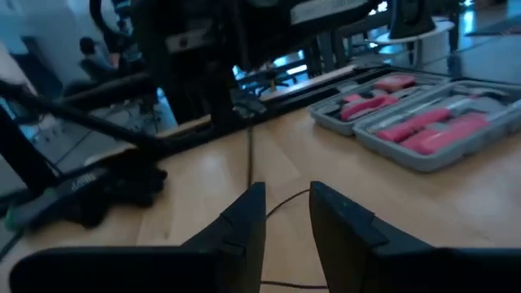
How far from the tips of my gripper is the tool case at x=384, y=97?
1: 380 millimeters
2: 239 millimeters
1
